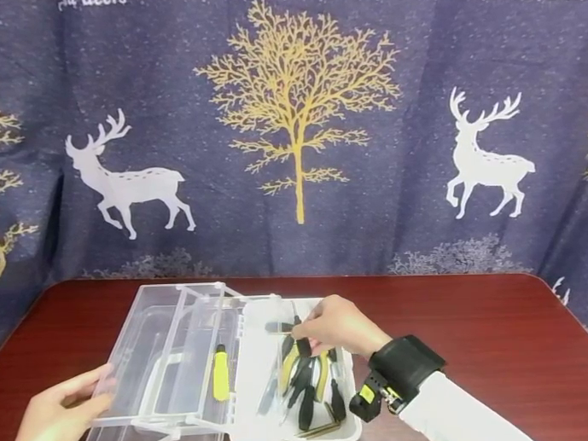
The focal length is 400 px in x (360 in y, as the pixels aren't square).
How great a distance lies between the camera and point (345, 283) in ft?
2.757

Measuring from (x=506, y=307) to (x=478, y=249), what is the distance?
141mm

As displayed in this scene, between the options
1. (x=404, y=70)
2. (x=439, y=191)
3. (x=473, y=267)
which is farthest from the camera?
(x=473, y=267)

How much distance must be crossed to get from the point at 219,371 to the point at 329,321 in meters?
0.190

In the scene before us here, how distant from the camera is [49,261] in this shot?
30.49 inches

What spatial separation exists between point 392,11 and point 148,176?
456mm

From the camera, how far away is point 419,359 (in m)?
0.373

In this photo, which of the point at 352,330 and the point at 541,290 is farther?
the point at 541,290

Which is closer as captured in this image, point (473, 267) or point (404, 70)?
point (404, 70)

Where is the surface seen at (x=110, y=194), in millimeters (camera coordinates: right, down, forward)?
(-295, -44, 680)

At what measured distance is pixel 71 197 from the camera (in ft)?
2.200

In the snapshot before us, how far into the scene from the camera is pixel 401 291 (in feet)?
2.755

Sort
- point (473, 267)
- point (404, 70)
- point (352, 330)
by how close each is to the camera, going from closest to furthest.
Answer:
point (352, 330) → point (404, 70) → point (473, 267)

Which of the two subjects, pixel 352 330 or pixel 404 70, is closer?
pixel 352 330

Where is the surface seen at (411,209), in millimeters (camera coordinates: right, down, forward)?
(219, -23, 738)

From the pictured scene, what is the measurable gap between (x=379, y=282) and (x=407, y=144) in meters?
0.337

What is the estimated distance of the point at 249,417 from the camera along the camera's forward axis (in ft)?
1.746

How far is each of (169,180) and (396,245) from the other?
0.441 meters

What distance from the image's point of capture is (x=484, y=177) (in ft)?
2.341

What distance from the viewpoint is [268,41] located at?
1.934ft

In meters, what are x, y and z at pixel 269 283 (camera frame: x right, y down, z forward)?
(-0.052, 0.153, 0.866)

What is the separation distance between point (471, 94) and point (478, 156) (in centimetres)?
11.8

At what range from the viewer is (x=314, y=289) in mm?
865
